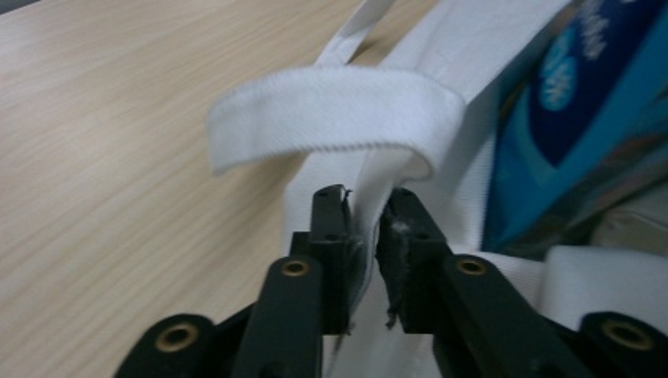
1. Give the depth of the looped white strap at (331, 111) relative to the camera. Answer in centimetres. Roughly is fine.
~9 cm
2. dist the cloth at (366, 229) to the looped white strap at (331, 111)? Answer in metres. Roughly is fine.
~0.03 m
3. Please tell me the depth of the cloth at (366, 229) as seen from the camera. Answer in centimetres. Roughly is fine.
~9 cm
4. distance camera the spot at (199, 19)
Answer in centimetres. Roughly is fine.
~30 cm
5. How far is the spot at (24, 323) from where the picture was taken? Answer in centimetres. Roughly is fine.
~16 cm
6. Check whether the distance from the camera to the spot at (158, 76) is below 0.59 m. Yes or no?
yes
